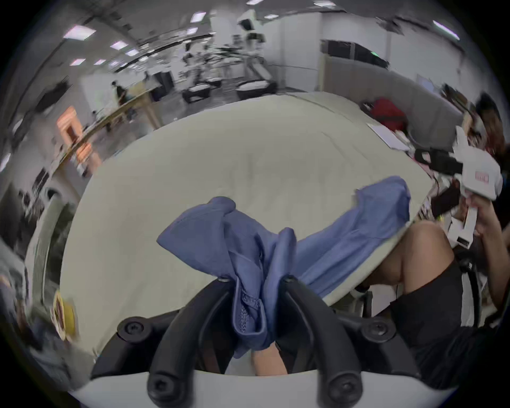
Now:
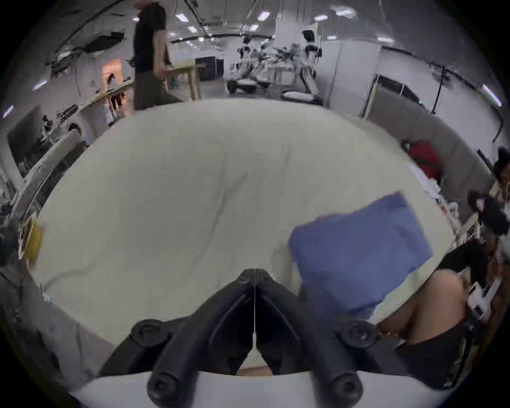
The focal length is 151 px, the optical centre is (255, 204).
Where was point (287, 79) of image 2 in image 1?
[237, 71]
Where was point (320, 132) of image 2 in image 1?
[277, 127]
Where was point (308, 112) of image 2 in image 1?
[263, 107]
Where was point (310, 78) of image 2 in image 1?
[259, 66]
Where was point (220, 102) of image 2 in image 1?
[179, 123]
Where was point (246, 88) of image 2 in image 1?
[200, 93]
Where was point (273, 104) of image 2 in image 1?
[228, 109]
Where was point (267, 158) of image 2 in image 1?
[233, 175]
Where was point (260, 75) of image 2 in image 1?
[211, 75]
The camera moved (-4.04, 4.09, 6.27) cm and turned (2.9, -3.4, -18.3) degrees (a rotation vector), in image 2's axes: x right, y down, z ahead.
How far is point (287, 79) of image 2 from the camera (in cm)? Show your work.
Match in image 1: (237, 71)
Lens distortion: too large to triangulate
Estimated depth ≈ 377.9 cm
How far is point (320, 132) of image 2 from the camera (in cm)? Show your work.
Match in image 1: (277, 127)
Lens distortion: too large to triangulate
Estimated depth ≈ 51.7 cm
